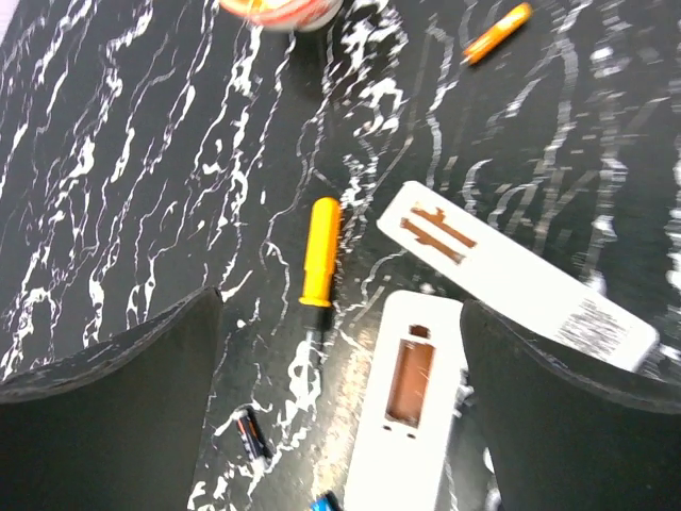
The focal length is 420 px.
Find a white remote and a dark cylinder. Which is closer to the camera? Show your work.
White remote: at (394, 468), depth ≈ 22.4 cm
Dark cylinder: at (250, 431), depth ≈ 27.5 cm
Depths: 22.4 < 27.5
Closer to the camera: white remote
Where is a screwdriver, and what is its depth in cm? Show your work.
Location: (320, 250)
Edge pixels: (309, 345), (328, 197)
Size in pixels = sqrt((328 - 309)^2 + (345 - 197)^2) = 149 px
Physical size ≈ 9.9 cm
Distance from the camera = focal length * physical size / size in pixels = 420 * 9.9 / 149 = 27.9 cm
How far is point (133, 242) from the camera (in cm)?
35.9
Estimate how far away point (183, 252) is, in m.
0.34
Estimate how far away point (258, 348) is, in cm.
29.2
